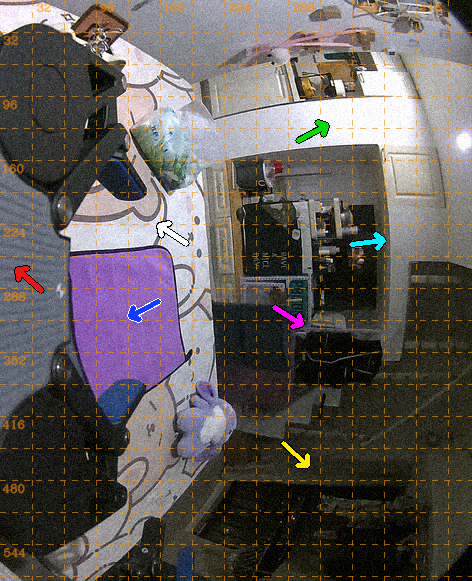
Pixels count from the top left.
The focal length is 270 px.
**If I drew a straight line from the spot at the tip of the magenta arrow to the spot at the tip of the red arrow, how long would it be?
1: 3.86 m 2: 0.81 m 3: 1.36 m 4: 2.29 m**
4

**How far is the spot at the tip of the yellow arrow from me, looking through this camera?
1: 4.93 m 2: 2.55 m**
2

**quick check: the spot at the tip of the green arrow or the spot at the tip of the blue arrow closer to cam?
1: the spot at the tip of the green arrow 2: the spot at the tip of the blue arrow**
2

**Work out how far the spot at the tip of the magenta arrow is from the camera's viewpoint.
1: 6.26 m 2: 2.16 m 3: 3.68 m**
2

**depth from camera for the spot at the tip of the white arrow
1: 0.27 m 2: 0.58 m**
2

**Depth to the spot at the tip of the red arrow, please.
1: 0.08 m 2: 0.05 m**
2

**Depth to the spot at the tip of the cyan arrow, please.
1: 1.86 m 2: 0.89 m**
1

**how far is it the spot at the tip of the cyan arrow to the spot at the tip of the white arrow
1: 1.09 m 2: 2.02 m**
2

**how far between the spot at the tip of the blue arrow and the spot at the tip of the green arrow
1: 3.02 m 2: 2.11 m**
2

